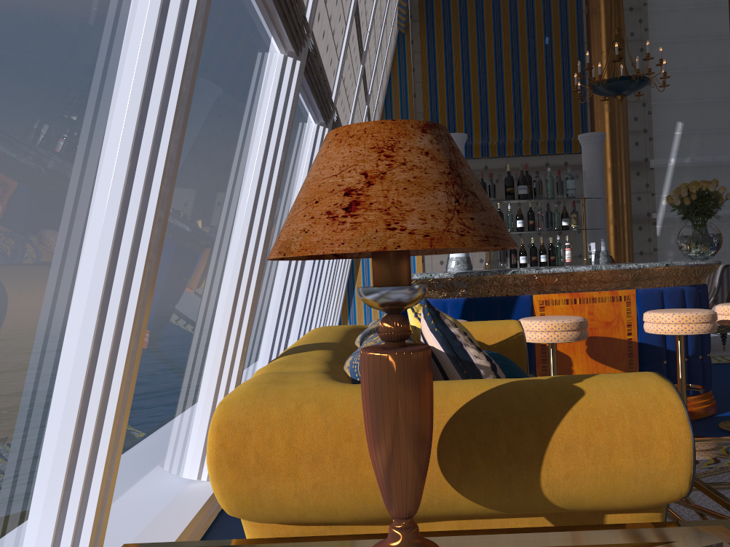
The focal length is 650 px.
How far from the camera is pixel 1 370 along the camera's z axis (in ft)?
58.6

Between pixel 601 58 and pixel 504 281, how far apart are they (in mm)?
6201

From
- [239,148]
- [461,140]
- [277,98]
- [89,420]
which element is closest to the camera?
[89,420]

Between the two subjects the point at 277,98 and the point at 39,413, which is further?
the point at 39,413

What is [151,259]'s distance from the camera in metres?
1.73

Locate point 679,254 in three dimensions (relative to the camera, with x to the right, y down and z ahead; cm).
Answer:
(512, -31, 1042)

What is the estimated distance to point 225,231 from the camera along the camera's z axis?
2033 cm

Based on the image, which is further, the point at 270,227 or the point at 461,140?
the point at 461,140

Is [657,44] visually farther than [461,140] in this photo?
Yes

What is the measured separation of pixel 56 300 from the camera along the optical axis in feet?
60.6

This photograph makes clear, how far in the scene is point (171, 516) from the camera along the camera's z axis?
276cm

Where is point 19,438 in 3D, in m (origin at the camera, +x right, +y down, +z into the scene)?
(-9.72, 4.66, 18.30)

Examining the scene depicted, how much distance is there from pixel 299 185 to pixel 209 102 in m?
17.1

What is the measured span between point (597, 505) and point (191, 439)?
5.80ft

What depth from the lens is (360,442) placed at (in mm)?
1287

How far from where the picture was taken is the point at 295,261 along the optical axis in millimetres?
4695

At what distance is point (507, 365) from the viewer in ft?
6.70

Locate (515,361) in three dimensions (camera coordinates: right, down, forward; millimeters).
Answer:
(651, 379, 2774)

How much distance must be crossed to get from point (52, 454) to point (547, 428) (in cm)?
186

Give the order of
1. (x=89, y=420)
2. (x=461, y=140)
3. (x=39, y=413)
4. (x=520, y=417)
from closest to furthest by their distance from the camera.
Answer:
1. (x=520, y=417)
2. (x=89, y=420)
3. (x=461, y=140)
4. (x=39, y=413)

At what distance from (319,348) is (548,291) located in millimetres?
2420

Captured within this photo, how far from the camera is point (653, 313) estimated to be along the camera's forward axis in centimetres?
366

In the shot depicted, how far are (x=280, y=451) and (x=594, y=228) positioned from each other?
480cm
